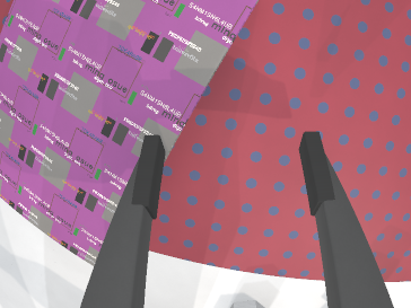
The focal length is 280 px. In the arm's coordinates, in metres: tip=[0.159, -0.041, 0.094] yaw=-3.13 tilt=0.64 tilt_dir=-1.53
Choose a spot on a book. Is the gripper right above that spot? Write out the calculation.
Book: at (98, 71)
Going straight down, the gripper lands at: (232, 132)
Gap right in the image ≈ -0.080 m
Gap up in the image ≈ 0.042 m
Image right, in the arm's axes = (cos(yaw), sin(yaw)) = (cos(-3.13), sin(-3.13)) = (-1.000, -0.012)
Image up, in the arm's axes = (-sin(yaw), cos(yaw)) = (0.012, -1.000)
Move = gap right × image right + gap up × image up = -0.080 × (-1.000, -0.012) + 0.042 × (0.012, -1.000) = (0.081, -0.041) m
New position = tip + move = (0.159, -0.041) + (0.081, -0.041) = (0.240, -0.082) m
Length of the move = √(0.081² + (-0.041)²) = 0.091 m
Lined up (within 0.02 m)? 0.091 ≥ 0.02, so no
